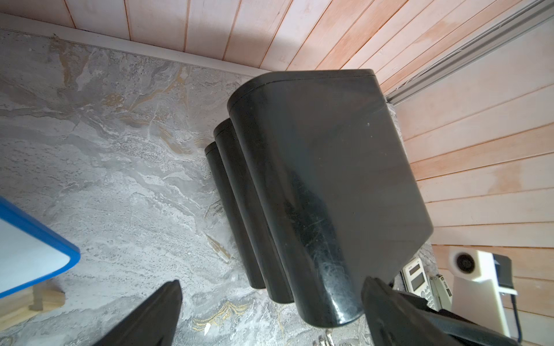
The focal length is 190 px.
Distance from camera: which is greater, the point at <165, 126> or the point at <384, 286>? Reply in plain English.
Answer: The point at <165, 126> is more distant.
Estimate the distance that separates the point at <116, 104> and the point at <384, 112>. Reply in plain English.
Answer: Straight line: 33.9 cm.
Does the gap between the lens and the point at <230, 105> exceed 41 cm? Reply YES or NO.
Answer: NO
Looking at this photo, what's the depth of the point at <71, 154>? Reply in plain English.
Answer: 22.7 cm from the camera.
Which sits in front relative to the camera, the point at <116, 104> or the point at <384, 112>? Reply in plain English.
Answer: The point at <384, 112>, by the look of it.
